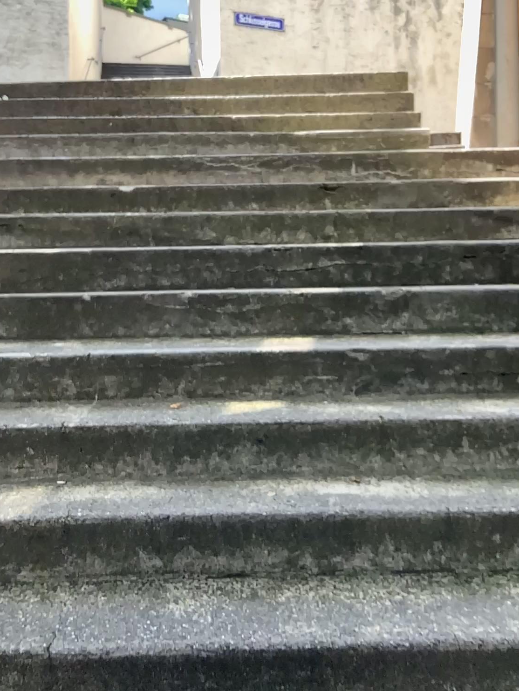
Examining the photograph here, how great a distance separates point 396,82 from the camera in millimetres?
4701

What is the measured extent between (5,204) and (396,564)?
2547 millimetres

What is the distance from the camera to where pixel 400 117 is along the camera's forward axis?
443cm

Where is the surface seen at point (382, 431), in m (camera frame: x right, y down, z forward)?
(0.34, 0.24, 2.10)

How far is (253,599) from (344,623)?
211 mm

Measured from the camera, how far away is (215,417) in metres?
2.15

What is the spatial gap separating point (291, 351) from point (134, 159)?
6.07ft

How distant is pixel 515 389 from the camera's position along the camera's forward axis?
2.26 meters

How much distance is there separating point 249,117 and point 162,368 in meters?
2.44

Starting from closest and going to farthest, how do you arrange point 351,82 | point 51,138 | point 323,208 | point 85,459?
1. point 85,459
2. point 323,208
3. point 51,138
4. point 351,82

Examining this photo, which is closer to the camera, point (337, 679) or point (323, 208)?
point (337, 679)

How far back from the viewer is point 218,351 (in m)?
2.49

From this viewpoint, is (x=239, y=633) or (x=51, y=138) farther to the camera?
(x=51, y=138)

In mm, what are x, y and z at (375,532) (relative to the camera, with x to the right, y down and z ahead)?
(276, 445, 1803)

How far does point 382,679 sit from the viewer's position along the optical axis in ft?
4.84

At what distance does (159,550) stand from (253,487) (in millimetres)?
289

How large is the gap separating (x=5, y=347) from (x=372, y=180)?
1909 mm

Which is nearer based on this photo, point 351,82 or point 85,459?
point 85,459

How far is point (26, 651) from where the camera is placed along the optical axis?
148 cm

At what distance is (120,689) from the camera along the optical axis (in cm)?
148

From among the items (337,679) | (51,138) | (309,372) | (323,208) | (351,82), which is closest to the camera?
(337,679)

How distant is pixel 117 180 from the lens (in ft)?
11.9

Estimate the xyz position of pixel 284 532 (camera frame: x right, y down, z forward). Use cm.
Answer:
(6, 44, 180)
